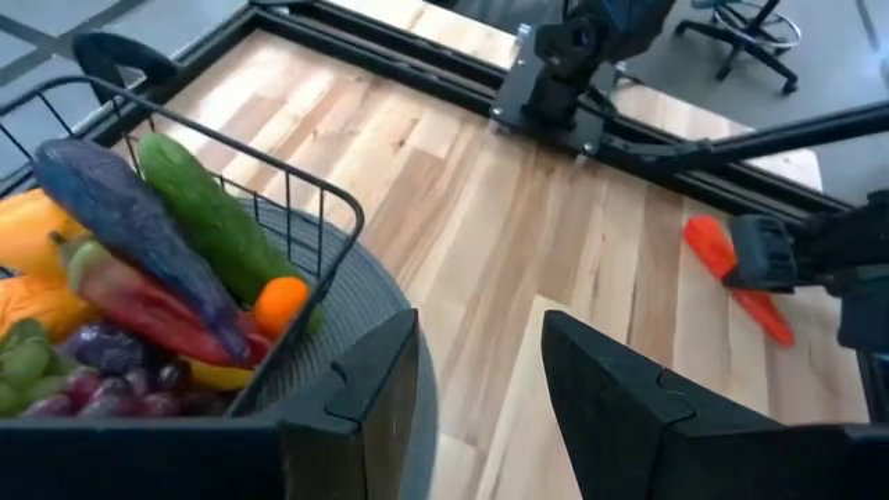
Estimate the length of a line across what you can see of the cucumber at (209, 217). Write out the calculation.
Actual size ≈ 11.2 cm
Opposite edges: (142, 139), (265, 282)
Apparent size = √((265 - 142)² + (282 - 139)²) = 189 px
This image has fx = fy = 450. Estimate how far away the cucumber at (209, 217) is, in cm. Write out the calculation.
Depth = focal length · actual size / apparent size = 450 · 11.2 / 189 = 26.7 cm
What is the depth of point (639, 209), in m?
0.489
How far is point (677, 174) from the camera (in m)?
0.501
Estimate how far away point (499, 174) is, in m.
0.480
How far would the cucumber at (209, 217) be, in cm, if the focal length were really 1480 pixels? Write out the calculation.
Depth = focal length · actual size / apparent size = 1480 · 11.2 / 189 = 87.7 cm
